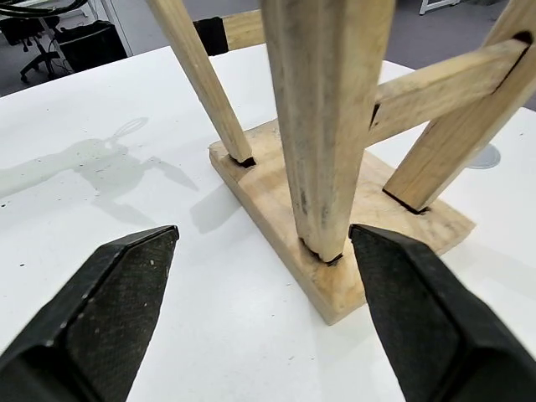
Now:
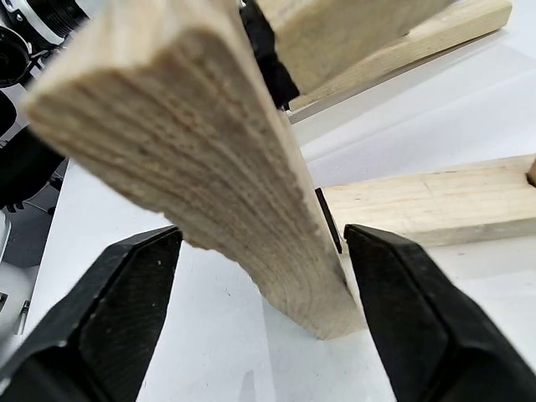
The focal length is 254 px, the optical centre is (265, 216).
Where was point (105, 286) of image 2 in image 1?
on the gripper
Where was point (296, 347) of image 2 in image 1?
[183, 374]
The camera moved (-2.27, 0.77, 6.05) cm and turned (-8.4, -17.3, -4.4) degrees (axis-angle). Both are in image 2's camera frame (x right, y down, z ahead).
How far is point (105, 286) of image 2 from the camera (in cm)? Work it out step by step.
Match in image 1: it moves with the camera, so can't triangulate
Depth by eye: about 5.9 cm
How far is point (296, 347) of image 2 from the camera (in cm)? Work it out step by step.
Match in image 1: (183, 374)
Lens distortion: small
With the camera's turn undone = (183, 374) rotated by (8.4, 17.3, 4.4) degrees = (256, 317)
Shift in x = 256 - 296 = -40 px
Pixels from centre = 256 - 265 = -9 px
Depth = (focal length * move right - pixels from centre * move ahead) / shift = (254 * (-2.27) - (-9) * 6.05) / (-40) = (-576.58 - (-54.45)) / (-40) = -522.13 / (-40) = 13.1 cm
